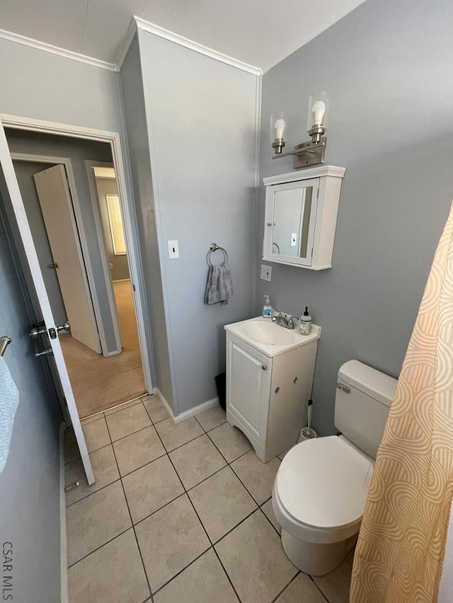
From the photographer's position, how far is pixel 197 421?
6.36 ft

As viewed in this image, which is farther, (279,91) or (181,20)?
(279,91)

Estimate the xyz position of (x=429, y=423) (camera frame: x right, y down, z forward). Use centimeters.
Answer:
(51, 31, 62)

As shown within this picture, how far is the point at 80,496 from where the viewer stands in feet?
4.62

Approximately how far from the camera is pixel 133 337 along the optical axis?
3289 mm

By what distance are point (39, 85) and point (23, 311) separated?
1.25 metres

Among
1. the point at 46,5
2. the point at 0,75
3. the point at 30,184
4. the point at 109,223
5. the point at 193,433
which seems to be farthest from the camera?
the point at 109,223

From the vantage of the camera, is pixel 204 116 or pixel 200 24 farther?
pixel 204 116

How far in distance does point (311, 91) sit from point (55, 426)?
103 inches

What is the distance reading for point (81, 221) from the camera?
2.39m

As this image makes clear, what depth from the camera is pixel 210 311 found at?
1.87 metres

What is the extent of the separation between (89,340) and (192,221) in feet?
7.01

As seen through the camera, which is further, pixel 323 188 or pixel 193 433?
pixel 193 433

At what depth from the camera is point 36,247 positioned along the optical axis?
2.84 m

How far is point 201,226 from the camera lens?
5.42 feet

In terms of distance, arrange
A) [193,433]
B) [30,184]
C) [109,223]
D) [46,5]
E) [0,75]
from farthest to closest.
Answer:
[109,223] > [30,184] > [193,433] > [0,75] > [46,5]

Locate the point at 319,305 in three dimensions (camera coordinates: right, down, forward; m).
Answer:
(0.57, 0.02, 1.52)

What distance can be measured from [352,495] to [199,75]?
2240 mm

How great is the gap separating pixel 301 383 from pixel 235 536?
0.86 m

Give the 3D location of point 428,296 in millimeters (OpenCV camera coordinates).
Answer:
(483, -12, 589)

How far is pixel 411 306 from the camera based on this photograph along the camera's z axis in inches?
43.5

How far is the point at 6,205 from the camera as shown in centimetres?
125

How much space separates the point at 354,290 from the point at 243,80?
148 centimetres
